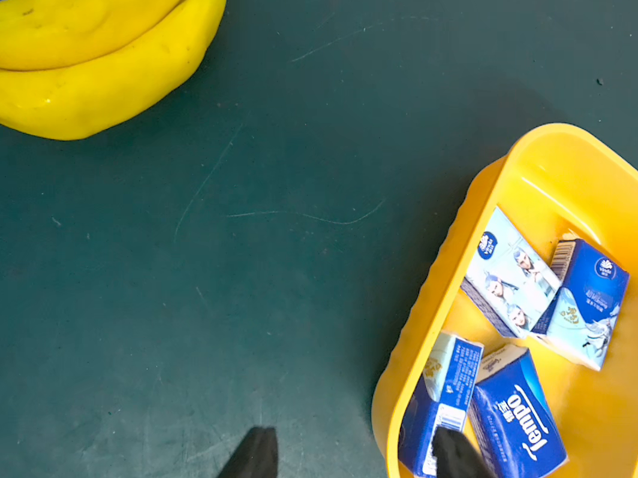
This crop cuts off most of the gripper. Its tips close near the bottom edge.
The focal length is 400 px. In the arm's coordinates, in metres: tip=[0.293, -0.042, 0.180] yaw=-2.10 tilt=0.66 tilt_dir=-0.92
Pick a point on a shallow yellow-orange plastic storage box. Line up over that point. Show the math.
Shallow yellow-orange plastic storage box: pixel (560, 183)
Where the gripper would land: (283, 350)
Gap right in the picture: about 0.205 m
Gap up in the picture: about 0.109 m
Picture right, in the arm's axes = (cos(yaw), sin(yaw)) = (cos(-2.10), sin(-2.10)) = (-0.505, -0.863)
Picture up, in the arm's axes = (-sin(yaw), cos(yaw)) = (0.863, -0.505)
Move = gap right * picture right + gap up * picture up = 0.205 * (-0.505, -0.863) + 0.109 * (0.863, -0.505) = (-0.009, -0.232) m
Target = tip + move = (0.293, -0.042) + (-0.009, -0.232) = (0.284, -0.274) m
Length of the move = sqrt((-0.009)^2 + (-0.232)^2) = 0.232 m
Lined up before moving (within 0.02 m)? 0.232 >= 0.02, so no
